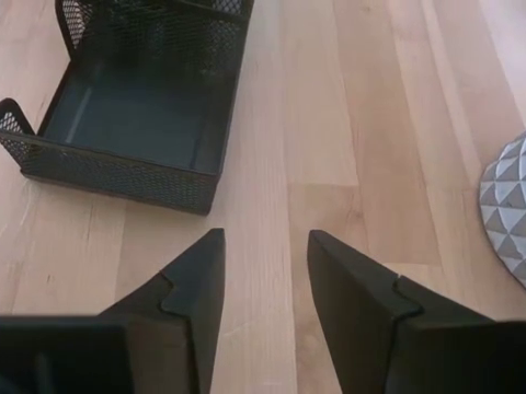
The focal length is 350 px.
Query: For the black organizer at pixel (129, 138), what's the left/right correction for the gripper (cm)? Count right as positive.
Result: -7.2
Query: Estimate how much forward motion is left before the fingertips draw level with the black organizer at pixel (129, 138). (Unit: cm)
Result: 11.3
